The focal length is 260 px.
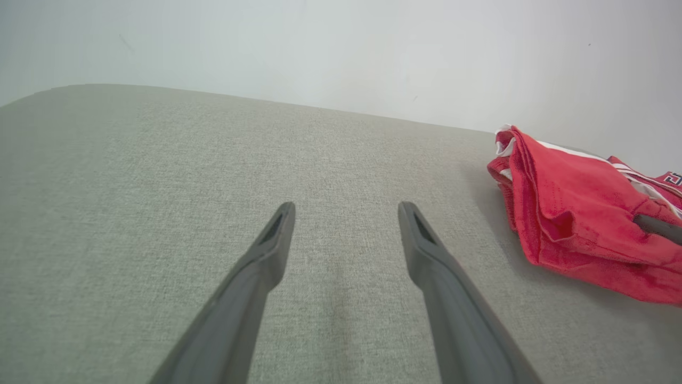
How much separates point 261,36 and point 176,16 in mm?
143

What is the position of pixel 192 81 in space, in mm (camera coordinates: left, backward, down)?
(282, -497, -201)

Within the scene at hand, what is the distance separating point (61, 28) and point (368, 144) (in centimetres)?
56.4

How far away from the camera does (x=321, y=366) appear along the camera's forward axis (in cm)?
12.7

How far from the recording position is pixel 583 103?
652mm

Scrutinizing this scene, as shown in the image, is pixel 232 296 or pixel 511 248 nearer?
pixel 232 296

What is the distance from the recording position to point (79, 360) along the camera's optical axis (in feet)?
0.357

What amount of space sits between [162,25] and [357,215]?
0.496 meters

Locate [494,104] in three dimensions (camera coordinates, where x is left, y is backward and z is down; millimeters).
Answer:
(-382, -628, -197)

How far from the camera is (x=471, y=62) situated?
1.833 ft

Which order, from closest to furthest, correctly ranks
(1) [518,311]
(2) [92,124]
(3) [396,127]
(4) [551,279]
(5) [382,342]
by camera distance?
(5) [382,342] → (1) [518,311] → (4) [551,279] → (2) [92,124] → (3) [396,127]

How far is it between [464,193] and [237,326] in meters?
0.249

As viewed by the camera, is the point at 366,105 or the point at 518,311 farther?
the point at 366,105

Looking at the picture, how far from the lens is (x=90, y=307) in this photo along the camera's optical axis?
0.125 meters

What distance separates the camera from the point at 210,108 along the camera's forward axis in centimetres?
31.0

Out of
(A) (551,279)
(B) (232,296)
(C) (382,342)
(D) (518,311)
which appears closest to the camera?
(B) (232,296)

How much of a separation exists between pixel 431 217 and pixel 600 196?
0.491 feet

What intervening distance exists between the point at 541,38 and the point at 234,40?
639 mm

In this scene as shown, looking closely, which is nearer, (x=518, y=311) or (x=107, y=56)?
(x=518, y=311)

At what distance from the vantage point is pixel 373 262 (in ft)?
0.578

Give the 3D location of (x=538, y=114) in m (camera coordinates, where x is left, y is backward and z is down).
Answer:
(-0.521, -0.659, -0.184)

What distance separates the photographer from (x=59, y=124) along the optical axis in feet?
0.769

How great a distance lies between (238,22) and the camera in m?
0.454
